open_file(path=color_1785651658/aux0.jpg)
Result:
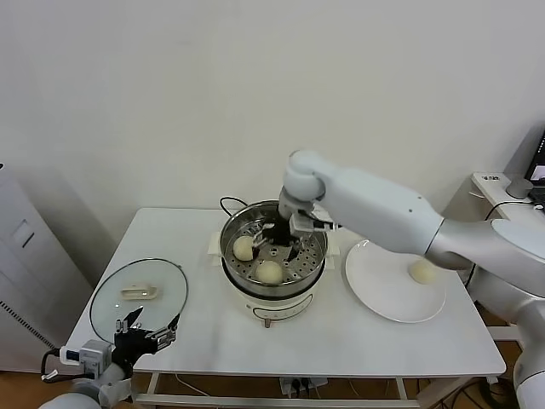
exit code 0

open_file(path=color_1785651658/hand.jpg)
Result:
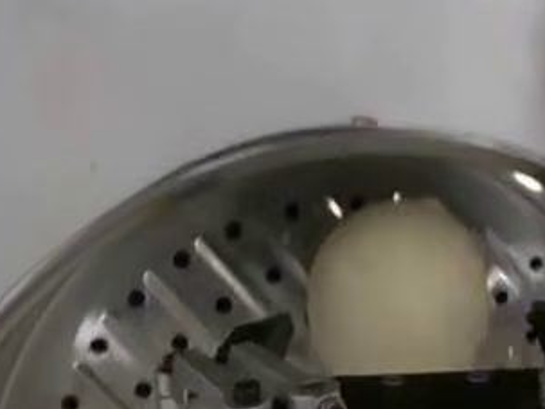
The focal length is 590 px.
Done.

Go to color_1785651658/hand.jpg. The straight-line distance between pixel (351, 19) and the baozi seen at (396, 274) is 22.6 centimeters.
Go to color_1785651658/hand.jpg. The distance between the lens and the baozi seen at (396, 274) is 20.8 centimeters.
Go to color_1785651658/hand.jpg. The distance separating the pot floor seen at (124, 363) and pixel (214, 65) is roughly 20.0 centimeters.
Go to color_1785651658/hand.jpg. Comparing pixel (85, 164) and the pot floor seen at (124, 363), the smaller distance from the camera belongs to the pot floor seen at (124, 363).
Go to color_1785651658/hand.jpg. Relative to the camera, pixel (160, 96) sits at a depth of 38.2 centimeters.
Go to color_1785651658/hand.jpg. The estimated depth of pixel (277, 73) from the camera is 38.2 centimeters.
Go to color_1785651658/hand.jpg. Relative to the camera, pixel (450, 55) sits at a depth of 38.6 centimeters.
